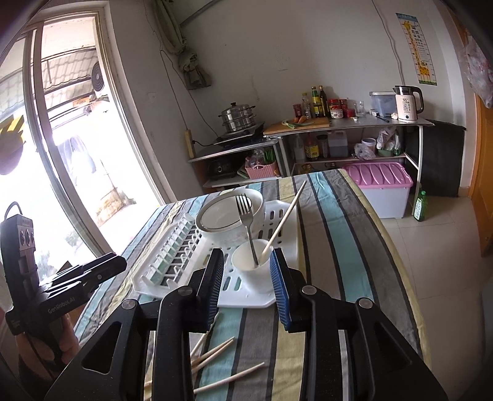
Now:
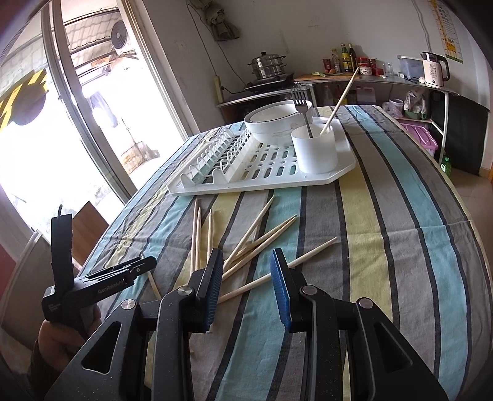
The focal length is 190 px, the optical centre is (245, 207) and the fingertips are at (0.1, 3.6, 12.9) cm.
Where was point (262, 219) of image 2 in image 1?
[206, 338]
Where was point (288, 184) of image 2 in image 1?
[231, 306]
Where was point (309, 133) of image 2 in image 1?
[253, 251]
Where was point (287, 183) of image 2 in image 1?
[228, 305]
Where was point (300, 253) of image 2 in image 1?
[234, 372]
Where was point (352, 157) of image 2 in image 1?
[298, 265]
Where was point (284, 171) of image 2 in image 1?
[230, 284]
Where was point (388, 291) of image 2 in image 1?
out of view
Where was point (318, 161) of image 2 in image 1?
[257, 286]
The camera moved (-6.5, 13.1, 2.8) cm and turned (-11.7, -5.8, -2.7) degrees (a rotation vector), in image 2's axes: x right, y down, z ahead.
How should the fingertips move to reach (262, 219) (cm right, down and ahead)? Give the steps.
Match in image 1: (206, 338)
Lens distortion: too large to triangulate
Depth by eye ≈ 25.9 cm
Right of the camera = (x − centre x) × depth / focal length = (262 − 245) × 25.9 / 190 = 2.3 cm
Down from the camera = (y − centre y) × depth / focal length = (219 − 207) × 25.9 / 190 = 1.6 cm
Offset = (right, down, depth) − fingertips = (2.3, 1.6, 25.9) − (0.1, 3.6, 12.9) = (2.2, -2.0, 13.0) cm
Between the fingers? no
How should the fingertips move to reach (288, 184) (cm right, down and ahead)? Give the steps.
Match in image 1: (231, 306)
Lens distortion: too large to triangulate
Depth by eye ≈ 27.2 cm
Right of the camera ≈ 6.4 cm
Down from the camera ≈ -3.3 cm
Offset = (right, down, depth) − fingertips = (6.4, -3.3, 27.2) − (0.1, 3.6, 12.9) = (6.3, -6.9, 14.3) cm
Between the fingers? no
